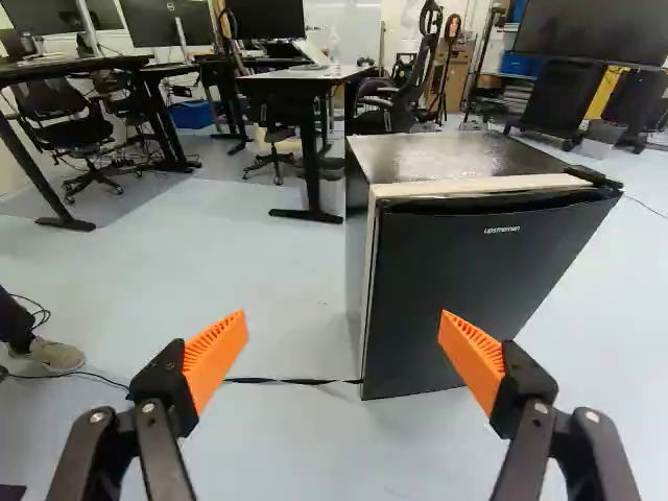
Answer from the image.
Prompt: what is distance of the fridge located at (470, 283) to the camera
a) 551 mm
b) 285 mm
c) 2049 mm
d) 1062 mm
Response: a)

Prompt: What's the camera depth reading for the spot at (379, 33)?
a) 7124 mm
b) 4008 mm
c) 12663 mm
Response: b)

Prompt: I'm wondering how far the spot at (596, 191) is from the fridge located at (470, 283).
a) 469 mm
b) 279 mm
c) 99 mm
d) 166 mm
Response: b)

Prompt: Which is further into the scene, the spot at (556, 414) or the spot at (539, 355)?
a) the spot at (539, 355)
b) the spot at (556, 414)
Response: a)

Prompt: What's the depth of the spot at (127, 128) in this frame?
a) 3426 mm
b) 15208 mm
c) 7218 mm
Response: a)

Prompt: Which of these is closer to the viewer: the spot at (404, 273) or the spot at (242, 136)?
a) the spot at (242, 136)
b) the spot at (404, 273)
Response: b)

Prompt: What's the depth of the spot at (596, 191) in this frame?
a) 707 mm
b) 453 mm
Response: b)

Prompt: Using depth, how far is the spot at (539, 355) from the spot at (127, 128)?
a) 7437 mm
b) 5066 mm
c) 10917 mm
d) 16026 mm
Response: b)

